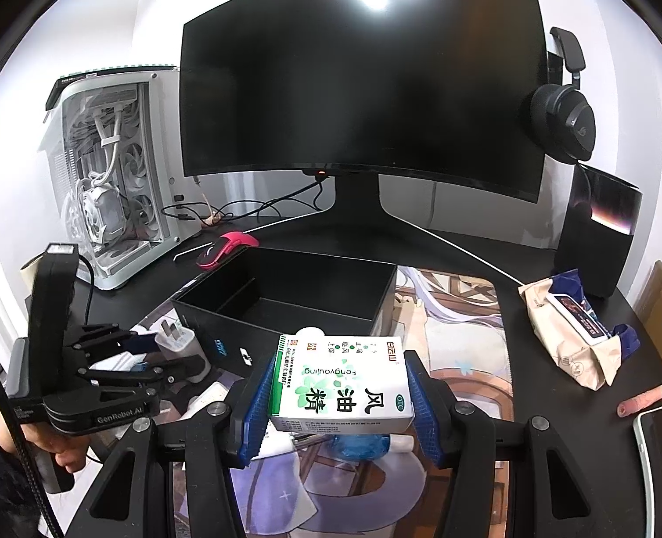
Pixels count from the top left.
Query: distance camera the spot at (x=403, y=214)
Answer in cm.
Result: ~53.7 centimetres
Query: I'd like the distance from the camera to the spot at (x=214, y=392). Answer in cm.
Result: ~17.5 centimetres
Query: Could you tell me how far apart the spot at (x=198, y=292) and the spot at (x=556, y=350) really are, in cm?
Result: ~37.2 centimetres
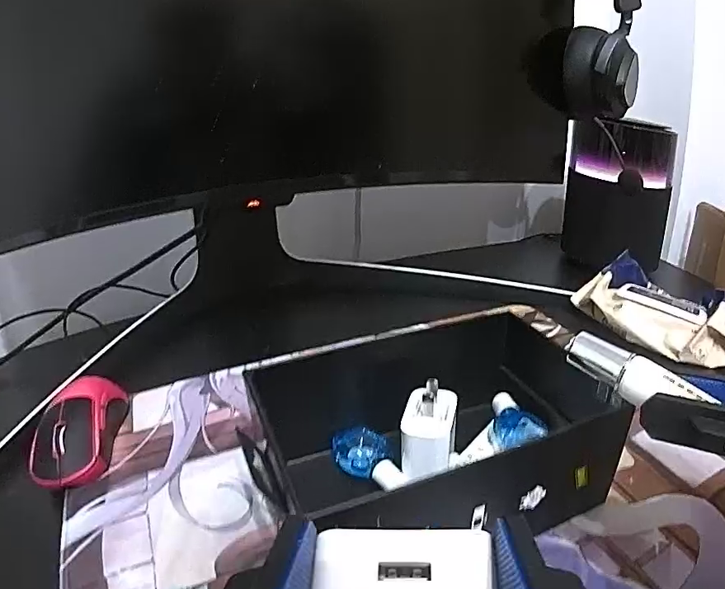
Query: distance camera the spot at (x=223, y=17)
Answer in cm.
Result: ~31.4 centimetres
Query: I'd like the distance from the camera to the spot at (x=627, y=536). Answer in cm.
Result: ~22.3 centimetres
Query: Could you tell me how far apart the spot at (x=569, y=243) and the spot at (x=157, y=51) really are, in cm?
Result: ~51.7 centimetres
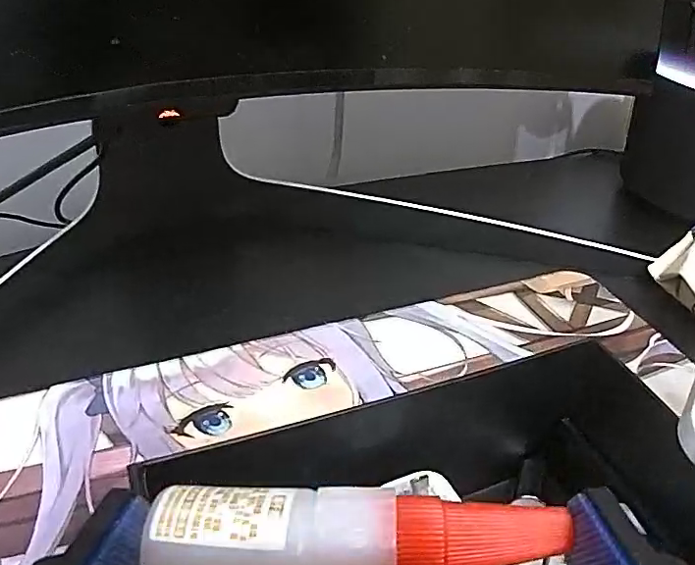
Query: distance camera the spot at (x=70, y=485)
Answer in cm.
Result: ~23.9 centimetres
Query: I'd like the distance from the camera to the spot at (x=571, y=436). Answer in cm.
Result: ~23.1 centimetres
Query: Could you tell me how far apart the spot at (x=571, y=436) and the spot at (x=352, y=538) really are, in cm?
Result: ~16.0 centimetres
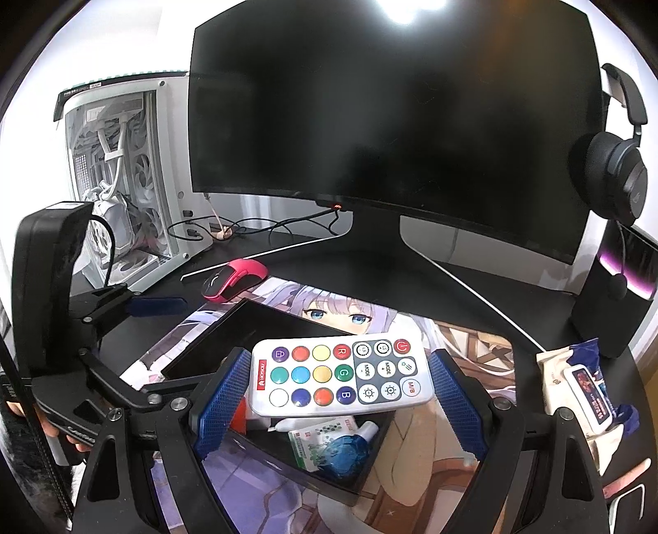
Query: distance camera the spot at (x=157, y=287)
Answer in cm.
Result: ~39.0 centimetres
Query: I'd like the distance from the camera to the spot at (x=371, y=426). Answer in cm.
Result: ~17.0 centimetres
Query: Could you tell me how far apart the spot at (x=268, y=351) and the spot at (x=155, y=332) really are, in cm?
Result: ~29.9 centimetres
